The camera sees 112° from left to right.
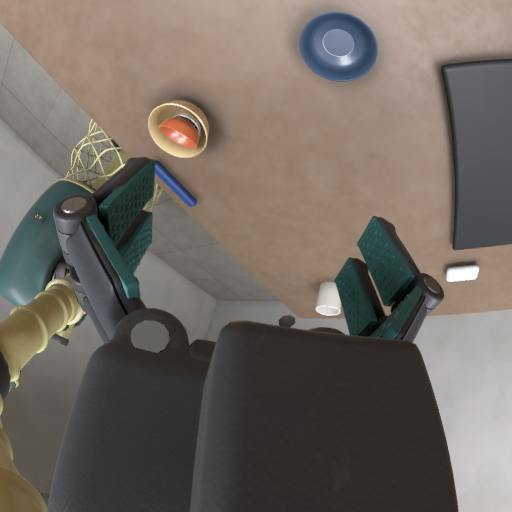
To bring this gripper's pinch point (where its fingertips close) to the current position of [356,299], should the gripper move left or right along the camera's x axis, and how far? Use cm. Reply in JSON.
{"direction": "right", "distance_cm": 5.2}

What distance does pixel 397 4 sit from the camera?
18.6cm

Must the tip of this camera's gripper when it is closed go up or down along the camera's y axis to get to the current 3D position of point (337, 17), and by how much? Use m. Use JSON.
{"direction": "up", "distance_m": 0.285}

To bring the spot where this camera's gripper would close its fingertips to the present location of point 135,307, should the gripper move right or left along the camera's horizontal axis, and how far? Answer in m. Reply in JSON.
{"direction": "left", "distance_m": 0.031}

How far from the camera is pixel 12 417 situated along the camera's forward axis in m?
1.264

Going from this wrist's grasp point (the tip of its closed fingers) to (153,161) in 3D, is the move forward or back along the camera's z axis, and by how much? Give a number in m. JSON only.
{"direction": "back", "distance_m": 0.026}

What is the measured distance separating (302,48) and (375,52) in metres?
0.093

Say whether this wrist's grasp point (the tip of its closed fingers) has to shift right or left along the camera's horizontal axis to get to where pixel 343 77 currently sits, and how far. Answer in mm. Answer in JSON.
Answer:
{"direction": "right", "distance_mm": 116}

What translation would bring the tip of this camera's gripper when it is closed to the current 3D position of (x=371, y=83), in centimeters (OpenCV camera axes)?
(16.9, -23.9, 16.6)

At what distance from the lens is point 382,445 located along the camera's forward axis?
21mm

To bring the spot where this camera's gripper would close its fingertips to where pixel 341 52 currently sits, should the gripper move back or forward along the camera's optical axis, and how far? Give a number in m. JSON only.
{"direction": "forward", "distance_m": 0.135}

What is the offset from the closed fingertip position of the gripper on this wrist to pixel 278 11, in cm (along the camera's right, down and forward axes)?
(2.9, -31.6, 10.8)

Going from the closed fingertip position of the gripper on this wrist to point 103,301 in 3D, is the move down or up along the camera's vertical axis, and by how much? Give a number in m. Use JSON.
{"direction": "down", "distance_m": 0.026}

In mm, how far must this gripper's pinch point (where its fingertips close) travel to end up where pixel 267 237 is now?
583

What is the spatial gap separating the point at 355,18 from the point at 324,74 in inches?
3.67

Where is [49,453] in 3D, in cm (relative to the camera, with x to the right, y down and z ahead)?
(-198.9, 190.2, 142.9)

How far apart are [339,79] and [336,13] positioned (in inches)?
3.70

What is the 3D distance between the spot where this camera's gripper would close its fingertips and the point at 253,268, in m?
0.762

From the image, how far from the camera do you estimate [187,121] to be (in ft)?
1.304

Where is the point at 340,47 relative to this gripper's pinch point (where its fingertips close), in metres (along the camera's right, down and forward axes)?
(0.114, -0.269, 0.129)
